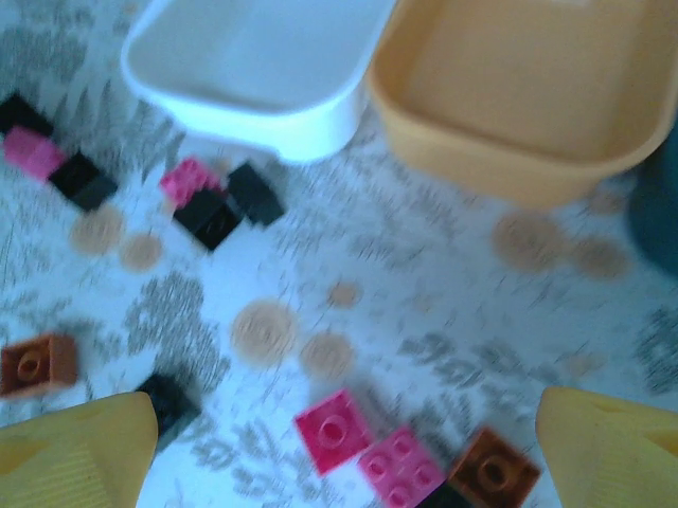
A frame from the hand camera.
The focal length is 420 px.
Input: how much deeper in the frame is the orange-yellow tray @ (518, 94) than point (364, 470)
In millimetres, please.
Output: 93 millimetres
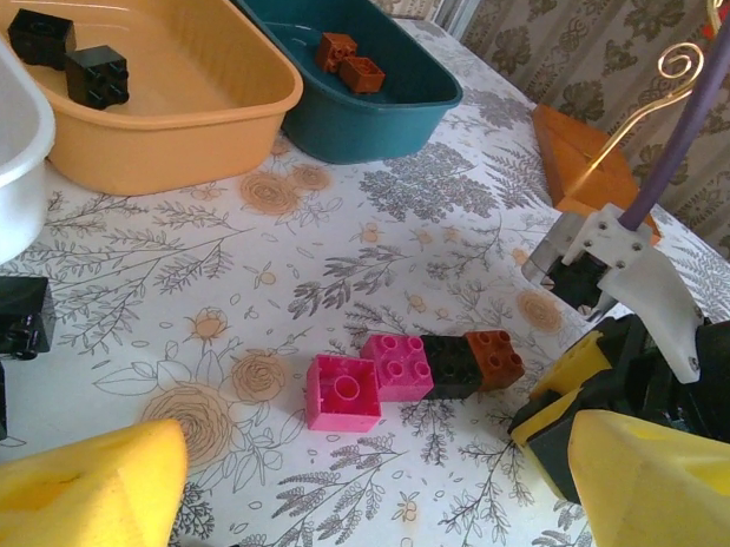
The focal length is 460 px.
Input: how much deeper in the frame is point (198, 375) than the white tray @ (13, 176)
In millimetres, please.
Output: 46 millimetres
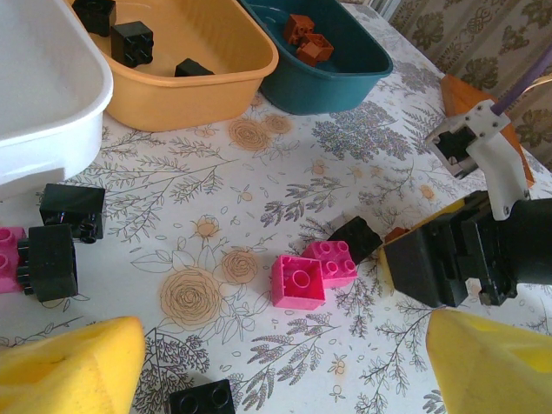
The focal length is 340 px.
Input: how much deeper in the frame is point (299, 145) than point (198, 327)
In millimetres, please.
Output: 138 millimetres
